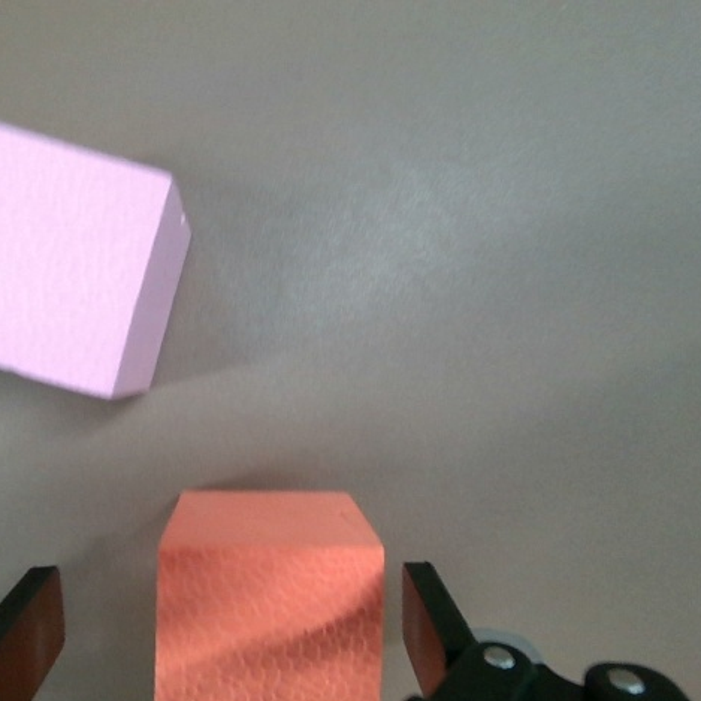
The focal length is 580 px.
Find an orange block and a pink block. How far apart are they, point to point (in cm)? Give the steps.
Orange block: at (271, 582), depth ≈ 14.1 cm
Pink block: at (41, 269), depth ≈ 14.1 cm
Offset across the image ≈ 9.5 cm
Depth offset = 14.1 - 14.1 = 0.0 cm
Straight-line distance = √(offset across the image² + depth offset²) = √(9.5² + 0.0²) = 9.5 cm
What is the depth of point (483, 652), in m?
0.106
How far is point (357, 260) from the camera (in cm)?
20.7
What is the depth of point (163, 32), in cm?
20.7
